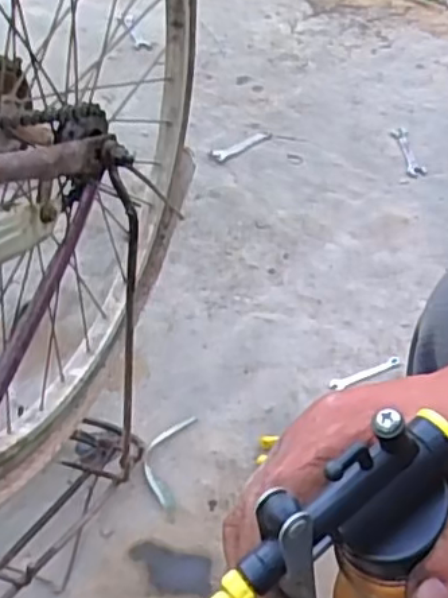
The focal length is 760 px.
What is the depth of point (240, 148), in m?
1.405
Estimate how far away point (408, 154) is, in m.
1.434
